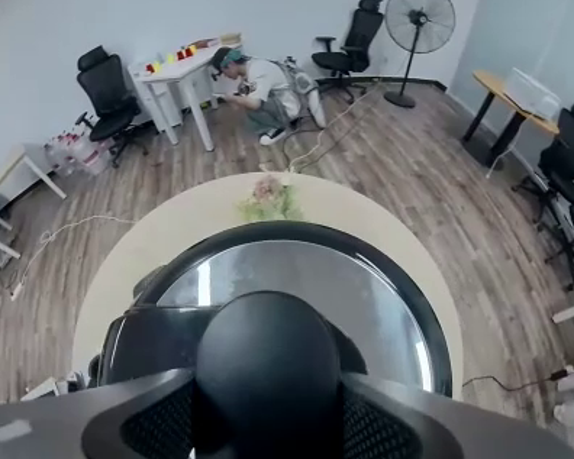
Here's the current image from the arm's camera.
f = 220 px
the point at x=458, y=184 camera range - 5.7 ft
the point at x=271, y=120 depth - 6.2 ft
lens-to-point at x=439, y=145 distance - 6.8 ft
